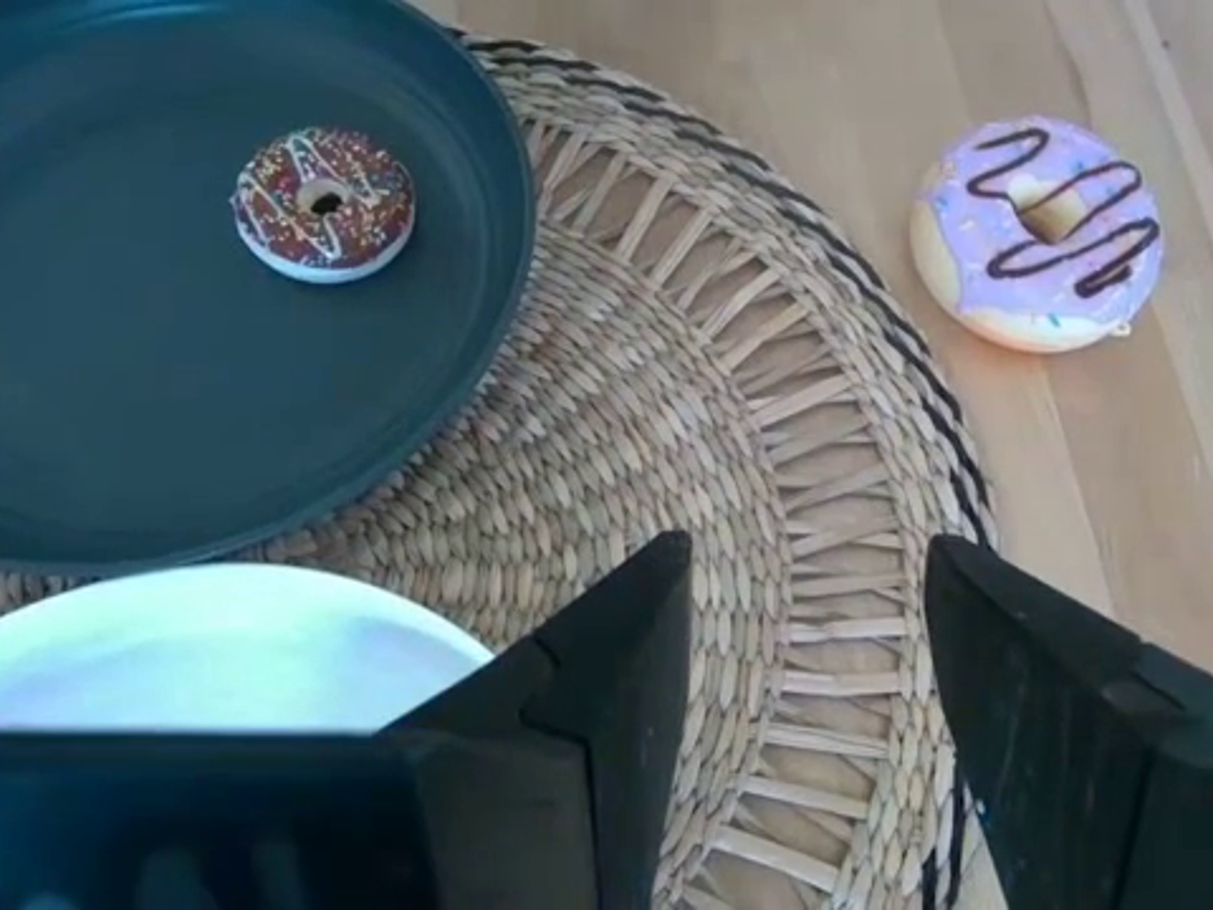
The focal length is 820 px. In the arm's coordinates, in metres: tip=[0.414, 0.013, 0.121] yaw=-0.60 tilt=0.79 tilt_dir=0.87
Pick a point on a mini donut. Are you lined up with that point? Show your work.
Mini donut: at (324, 200)
Where the gripper would land if lowered straight down: (724, 707)
Error right in the picture ≈ -0.120 m
Error up in the picture ≈ 0.133 m
Picture right, in the arm's axes = (cos(yaw), sin(yaw)) = (cos(-0.60), sin(-0.60)) = (0.825, -0.565)
Picture up, in the arm's axes = (-sin(yaw), cos(yaw)) = (0.565, 0.825)
Move = error right × picture right + error up × picture up = -0.120 × (0.825, -0.565) + 0.133 × (0.565, 0.825) = (-0.024, 0.178) m
Target = tip + move = (0.414, 0.013) + (-0.024, 0.178) = (0.390, 0.191) m
Distance to move = √((-0.024)² + 0.178²) = 0.180 m
Lined up (within 0.02 m)? 0.180 ≥ 0.02, so no
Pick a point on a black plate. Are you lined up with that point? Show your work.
Black plate: at (79, 380)
Where the gripper would land if lowered straight down: (724, 707)
Error right in the picture ≈ -0.181 m
Error up in the picture ≈ 0.080 m
Picture right, in the arm's axes = (cos(yaw), sin(yaw)) = (cos(-0.60), sin(-0.60)) = (0.825, -0.565)
Picture up, in the arm's axes = (-sin(yaw), cos(yaw)) = (0.565, 0.825)
Move = error right × picture right + error up × picture up = -0.181 × (0.825, -0.565) + 0.080 × (0.565, 0.825) = (-0.104, 0.168) m
Target = tip + move = (0.414, 0.013) + (-0.104, 0.168) = (0.310, 0.181) m
Distance to move = √((-0.104)² + 0.168²) = 0.198 m
Lined up (within 0.02 m)? 0.198 ≥ 0.02, so no
